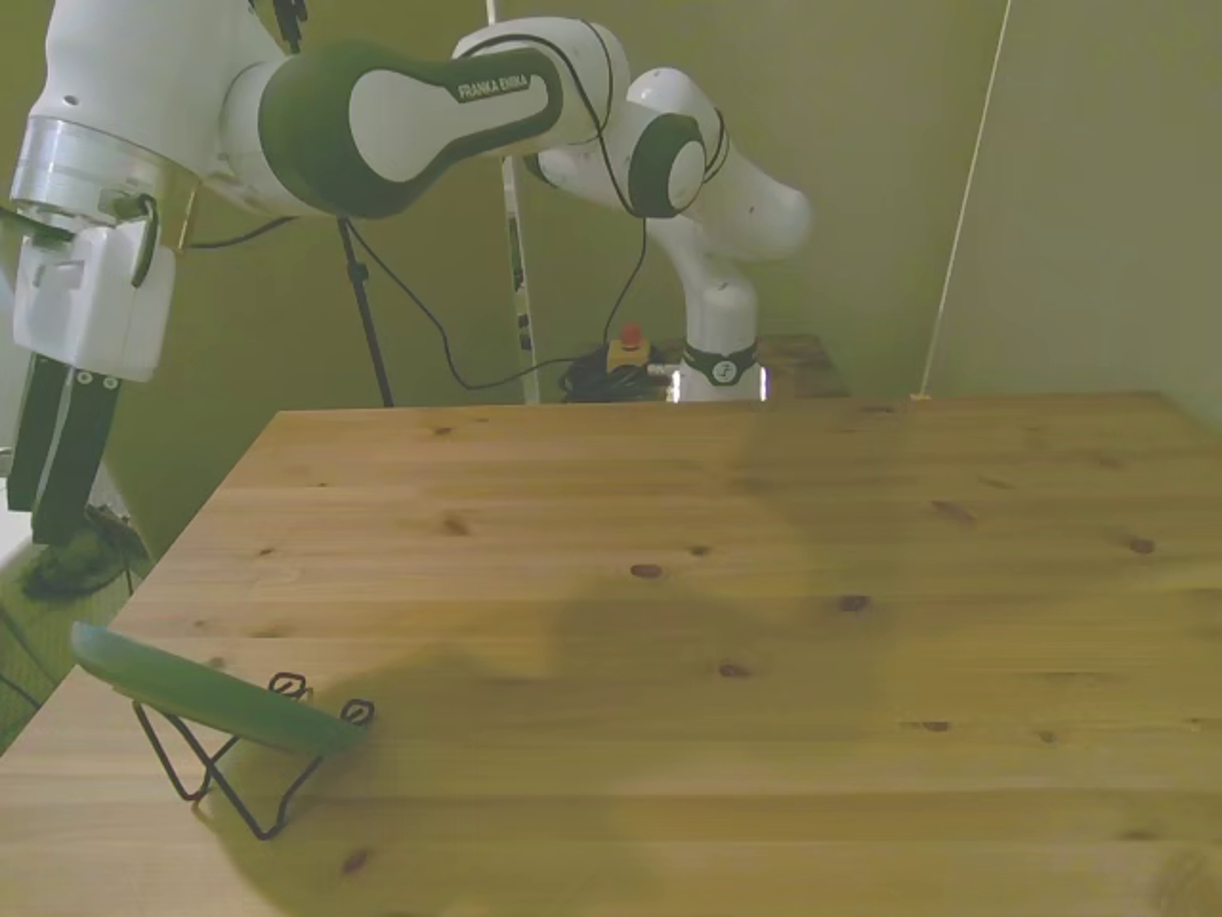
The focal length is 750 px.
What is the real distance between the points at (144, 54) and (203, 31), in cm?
3.8
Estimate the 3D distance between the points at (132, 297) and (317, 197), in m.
0.119
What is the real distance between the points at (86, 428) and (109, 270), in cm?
9.2
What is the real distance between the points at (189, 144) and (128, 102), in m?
0.035
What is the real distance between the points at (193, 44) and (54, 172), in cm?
10.4
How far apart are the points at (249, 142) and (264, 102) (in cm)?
2.8
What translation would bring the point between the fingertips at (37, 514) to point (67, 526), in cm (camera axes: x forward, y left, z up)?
-2.9, -3.9, -0.4
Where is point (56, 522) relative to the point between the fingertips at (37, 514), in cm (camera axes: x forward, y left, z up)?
-3.3, -3.6, -0.2
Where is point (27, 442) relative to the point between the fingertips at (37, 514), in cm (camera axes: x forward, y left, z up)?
2.3, 2.4, 4.3
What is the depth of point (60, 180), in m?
0.394
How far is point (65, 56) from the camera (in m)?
0.397
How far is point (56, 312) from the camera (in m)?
0.402
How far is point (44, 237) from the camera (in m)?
0.407
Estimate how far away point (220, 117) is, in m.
0.460
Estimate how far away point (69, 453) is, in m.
0.399
